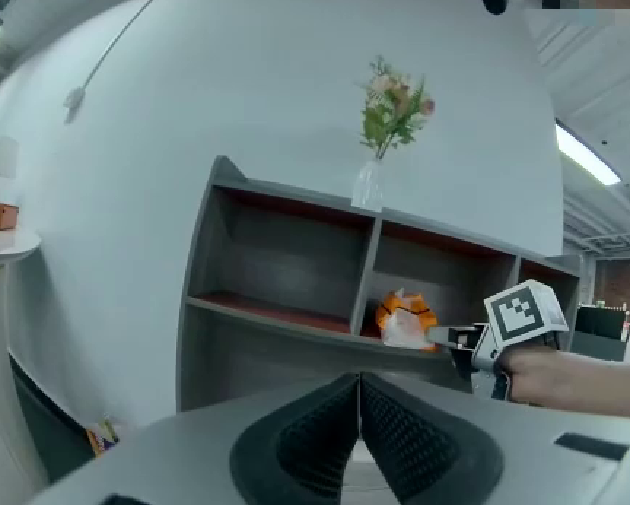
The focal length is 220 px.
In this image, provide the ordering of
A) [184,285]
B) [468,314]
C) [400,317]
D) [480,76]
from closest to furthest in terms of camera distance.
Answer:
[400,317] → [184,285] → [468,314] → [480,76]

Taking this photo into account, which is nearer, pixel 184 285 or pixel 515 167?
pixel 184 285

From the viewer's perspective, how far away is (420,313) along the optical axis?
0.338m

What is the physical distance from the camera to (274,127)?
1.804ft

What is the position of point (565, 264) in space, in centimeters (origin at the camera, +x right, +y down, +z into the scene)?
(65.6, 2.8, 35.4)

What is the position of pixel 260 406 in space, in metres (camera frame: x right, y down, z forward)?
(-0.023, 0.057, 0.073)

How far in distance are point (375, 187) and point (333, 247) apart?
0.162 metres

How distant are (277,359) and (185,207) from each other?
1.461 feet

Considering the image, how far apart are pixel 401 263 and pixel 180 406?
57.7 cm

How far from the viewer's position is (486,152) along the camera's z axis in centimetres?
48.1

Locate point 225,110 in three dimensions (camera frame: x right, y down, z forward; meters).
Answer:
(-0.270, -0.402, 0.573)

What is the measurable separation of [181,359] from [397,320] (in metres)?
0.410

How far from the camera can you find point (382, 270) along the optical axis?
0.484m

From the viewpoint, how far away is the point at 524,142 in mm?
472

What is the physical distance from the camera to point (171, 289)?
54.6 centimetres

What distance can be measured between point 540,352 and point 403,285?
32.9 centimetres

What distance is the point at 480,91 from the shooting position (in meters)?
0.501

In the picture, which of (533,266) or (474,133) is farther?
(474,133)

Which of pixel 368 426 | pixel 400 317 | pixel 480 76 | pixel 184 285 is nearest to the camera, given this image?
pixel 368 426

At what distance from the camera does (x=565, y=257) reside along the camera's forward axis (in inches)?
14.14

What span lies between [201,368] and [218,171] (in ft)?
1.380

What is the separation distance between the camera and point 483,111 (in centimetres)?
49.4
